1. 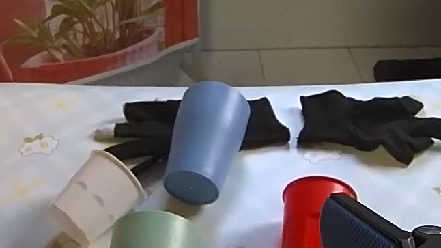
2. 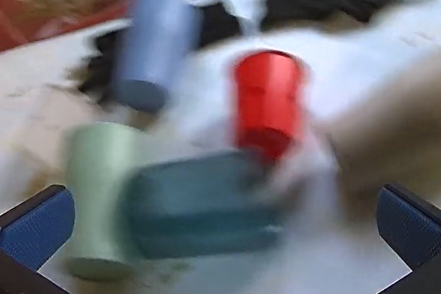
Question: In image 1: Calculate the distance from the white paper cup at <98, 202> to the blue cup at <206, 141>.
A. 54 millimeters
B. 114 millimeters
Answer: B.

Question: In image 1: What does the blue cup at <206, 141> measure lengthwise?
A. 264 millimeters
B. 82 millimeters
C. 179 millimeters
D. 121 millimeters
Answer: D.

